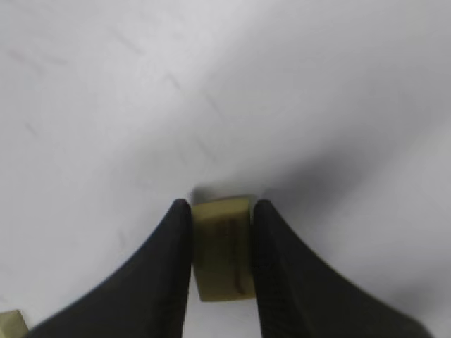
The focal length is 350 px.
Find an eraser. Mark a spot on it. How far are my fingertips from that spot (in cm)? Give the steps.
Where the fingertips would meet: at (223, 228), depth ≈ 12.1 cm
Eraser: at (223, 247), depth ≈ 11.5 cm
Ahead = object depth - fingertip depth = 11.5 - 12.1 = -0.6 cm
Right of the fingertips ≈ 0.0 cm
Down from the fingertips ≈ 0.5 cm
Distance = √(ahead² + right² + down²) = √((-0.6)² + 0.0² + 0.5²) = 0.8 cm
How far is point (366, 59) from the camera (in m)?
0.110
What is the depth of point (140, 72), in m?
0.114
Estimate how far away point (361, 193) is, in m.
0.126
